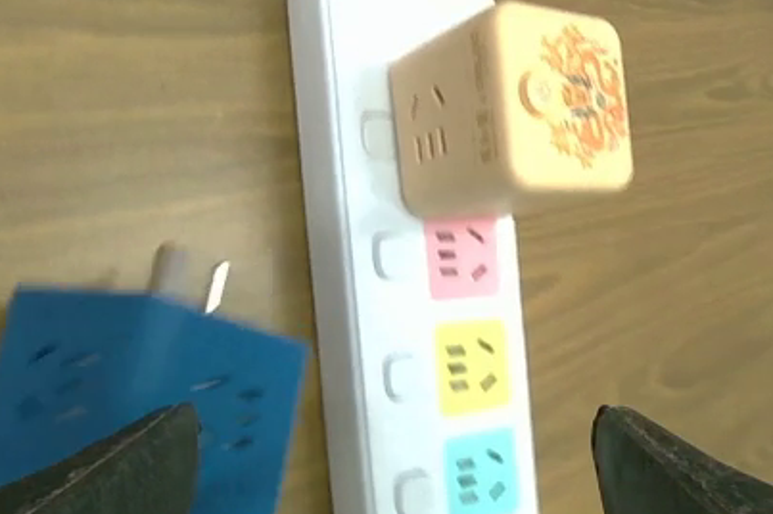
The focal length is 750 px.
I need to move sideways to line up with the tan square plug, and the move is 31 mm to the right.
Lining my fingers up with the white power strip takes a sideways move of 5 mm to the right.
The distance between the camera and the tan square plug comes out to 215 mm.
